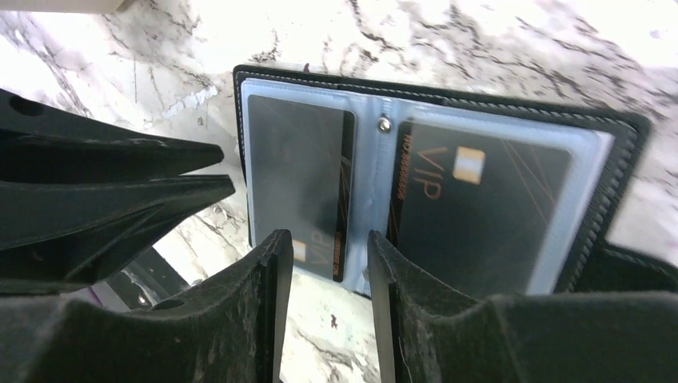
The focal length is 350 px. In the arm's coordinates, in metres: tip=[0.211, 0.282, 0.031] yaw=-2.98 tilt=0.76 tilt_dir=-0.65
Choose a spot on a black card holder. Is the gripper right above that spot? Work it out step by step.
Black card holder: at (592, 251)
Where the gripper would land: (342, 227)
Gap right in the picture ≈ 0.092 m
Gap up in the picture ≈ 0.012 m (measured parallel to the ground, though from here the point appears below the landing spot)
Picture right, in the arm's axes = (cos(yaw), sin(yaw)) = (cos(-2.98), sin(-2.98)) = (-0.987, -0.161)
Picture up, in the arm's axes = (-sin(yaw), cos(yaw)) = (0.161, -0.987)
Move = gap right × picture right + gap up × picture up = 0.092 × (-0.987, -0.161) + 0.012 × (0.161, -0.987) = (-0.089, -0.027) m
Target = tip + move = (0.211, 0.282) + (-0.089, -0.027) = (0.122, 0.255) m
Length of the move = √((-0.089)² + (-0.027)²) = 0.093 m
Lined up (within 0.02 m)? 0.093 ≥ 0.02, so no
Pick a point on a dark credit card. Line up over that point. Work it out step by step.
Dark credit card: at (300, 132)
Where the gripper would land: (342, 227)
Gap right in the picture ≈ -0.019 m
Gap up in the picture ≈ 0.043 m
Picture right, in the arm's axes = (cos(yaw), sin(yaw)) = (cos(-2.98), sin(-2.98)) = (-0.987, -0.161)
Picture up, in the arm's axes = (-sin(yaw), cos(yaw)) = (0.161, -0.987)
Move = gap right × picture right + gap up × picture up = -0.019 × (-0.987, -0.161) + 0.043 × (0.161, -0.987) = (0.026, -0.039) m
Target = tip + move = (0.211, 0.282) + (0.026, -0.039) = (0.237, 0.243) m
Length of the move = √(0.026² + (-0.039)²) = 0.047 m
Lined up already (within 0.02 m)? 0.047 ≥ 0.02, so no
